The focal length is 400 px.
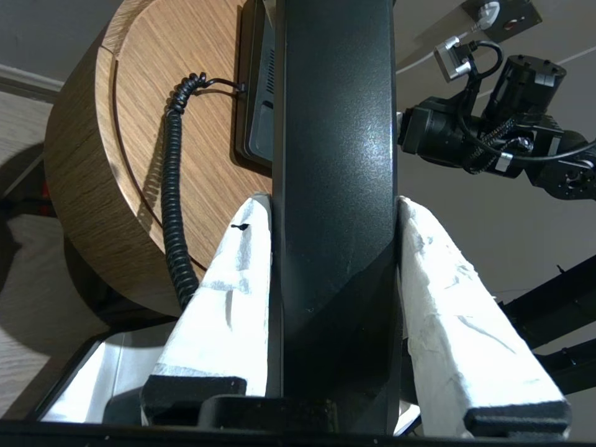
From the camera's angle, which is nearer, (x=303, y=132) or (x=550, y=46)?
(x=303, y=132)

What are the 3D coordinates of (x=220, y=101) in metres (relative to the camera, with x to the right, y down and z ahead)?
(-0.082, -0.129, 0.429)

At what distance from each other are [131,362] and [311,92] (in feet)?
2.09

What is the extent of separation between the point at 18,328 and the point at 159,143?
1.988 feet

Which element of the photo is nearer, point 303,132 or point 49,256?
point 303,132

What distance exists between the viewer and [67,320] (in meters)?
0.81

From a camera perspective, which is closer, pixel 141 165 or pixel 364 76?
pixel 364 76

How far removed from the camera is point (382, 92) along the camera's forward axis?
11.0 cm

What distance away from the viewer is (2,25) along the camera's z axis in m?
0.63

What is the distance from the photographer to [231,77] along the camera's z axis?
1.458 feet

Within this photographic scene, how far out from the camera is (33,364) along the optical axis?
753mm

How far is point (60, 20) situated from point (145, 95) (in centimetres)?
40.6

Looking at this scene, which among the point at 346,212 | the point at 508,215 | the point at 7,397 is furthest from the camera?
the point at 508,215

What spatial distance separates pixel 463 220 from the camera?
1047mm

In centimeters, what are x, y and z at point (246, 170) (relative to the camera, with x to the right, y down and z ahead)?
(-5.5, -5.7, 43.7)

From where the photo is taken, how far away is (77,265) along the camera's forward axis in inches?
33.25

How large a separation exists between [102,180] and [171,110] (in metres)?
0.09

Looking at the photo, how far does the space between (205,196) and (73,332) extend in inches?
24.03

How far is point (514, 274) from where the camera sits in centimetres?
94.5

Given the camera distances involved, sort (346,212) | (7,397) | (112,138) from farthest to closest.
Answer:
(7,397)
(112,138)
(346,212)

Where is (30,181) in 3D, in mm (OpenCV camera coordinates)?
(-477, -75, 717)

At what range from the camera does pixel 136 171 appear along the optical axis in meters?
0.34

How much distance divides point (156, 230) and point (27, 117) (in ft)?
2.15
